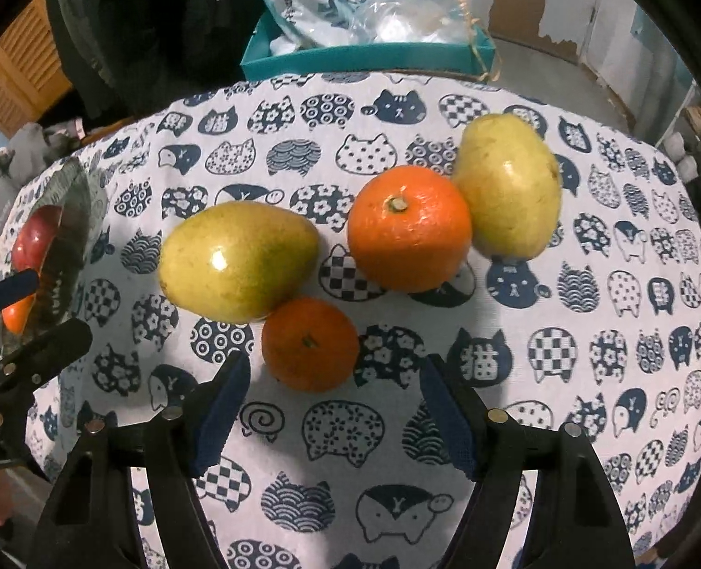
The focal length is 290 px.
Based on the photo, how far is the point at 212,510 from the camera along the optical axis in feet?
0.367

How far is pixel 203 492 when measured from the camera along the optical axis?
4.62 inches

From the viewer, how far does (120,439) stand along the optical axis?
56mm

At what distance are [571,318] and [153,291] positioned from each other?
0.273m

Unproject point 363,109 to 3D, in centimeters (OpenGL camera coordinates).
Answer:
(1.2, 13.1, -18.6)

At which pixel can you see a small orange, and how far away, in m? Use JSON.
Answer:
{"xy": [309, 343], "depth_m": 0.115}

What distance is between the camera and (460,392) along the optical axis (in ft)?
0.284

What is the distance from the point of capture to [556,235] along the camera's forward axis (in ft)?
0.521

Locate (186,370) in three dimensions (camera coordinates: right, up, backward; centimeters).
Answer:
(-9.8, -5.2, -14.6)

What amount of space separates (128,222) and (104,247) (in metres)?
0.029

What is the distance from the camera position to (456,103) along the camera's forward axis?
0.177 meters

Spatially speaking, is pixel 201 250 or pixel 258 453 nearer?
pixel 201 250

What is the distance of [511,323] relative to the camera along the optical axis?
146 mm

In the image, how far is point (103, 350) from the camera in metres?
0.136

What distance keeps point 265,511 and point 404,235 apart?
15.9 cm

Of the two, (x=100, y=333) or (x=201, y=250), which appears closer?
(x=201, y=250)

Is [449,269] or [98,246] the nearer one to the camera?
[449,269]

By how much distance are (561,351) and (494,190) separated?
10.6 cm
